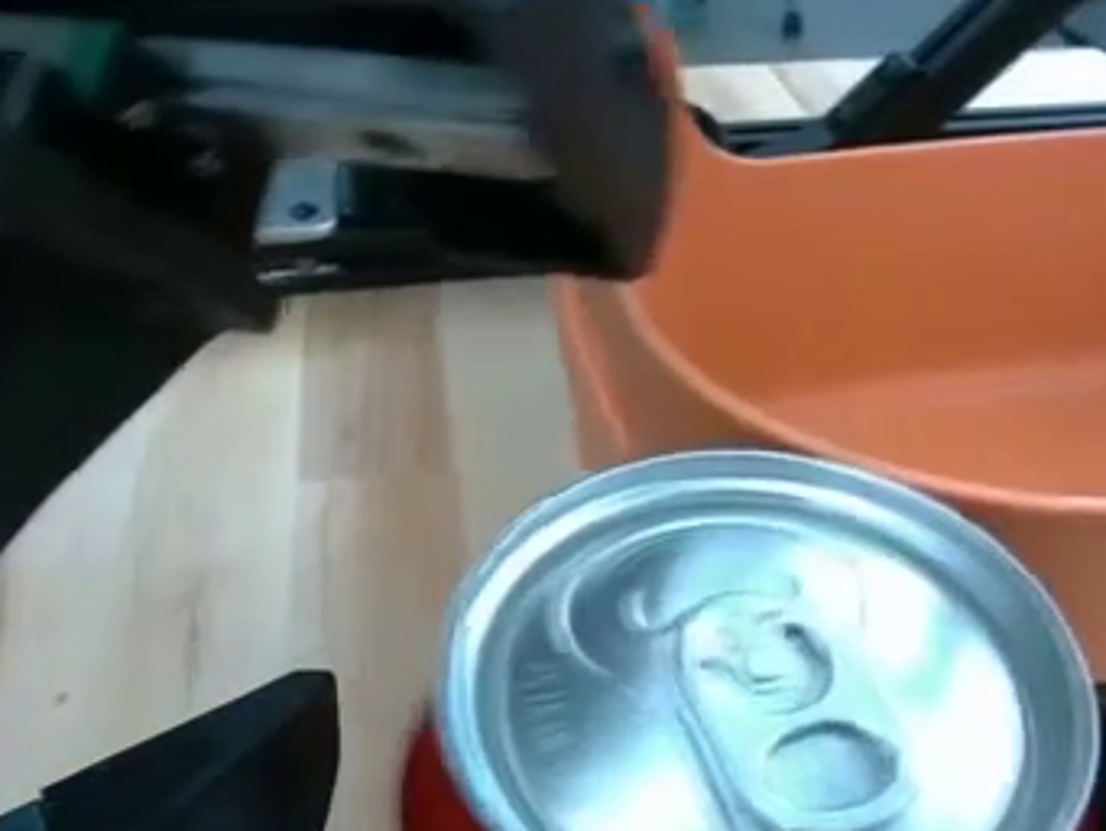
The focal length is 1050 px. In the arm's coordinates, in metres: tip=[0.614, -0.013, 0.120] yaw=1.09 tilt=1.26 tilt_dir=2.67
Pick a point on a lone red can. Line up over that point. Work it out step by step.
Lone red can: at (760, 761)
Going straight down, the gripper lands at: (703, 729)
Error right in the picture ≈ 0.003 m
Error up in the picture ≈ -0.019 m
Picture right, in the arm's axes = (cos(yaw), sin(yaw)) = (cos(1.09), sin(1.09)) = (0.462, 0.887)
Picture up, in the arm's axes = (-sin(yaw), cos(yaw)) = (-0.887, 0.462)
Move = error right * picture right + error up * picture up = 0.003 * (0.462, 0.887) + (-0.019) * (-0.887, 0.462) = (0.018, -0.006) m
Goal = tip + move = (0.614, -0.013) + (0.018, -0.006) = (0.632, -0.019) m
Distance to move = sqrt(0.018^2 + (-0.006)^2) = 0.019 m
Lined up before moving (within 0.02 m)? 0.019 < 0.02, so yes
